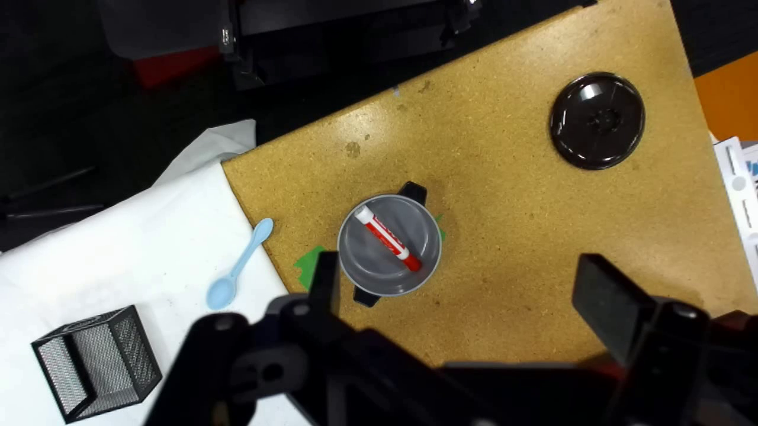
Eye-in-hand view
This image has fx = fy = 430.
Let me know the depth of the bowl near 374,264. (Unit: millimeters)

Around 575mm

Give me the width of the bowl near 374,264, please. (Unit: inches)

Around 5.3in

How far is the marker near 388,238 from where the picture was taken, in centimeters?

Around 52.4cm

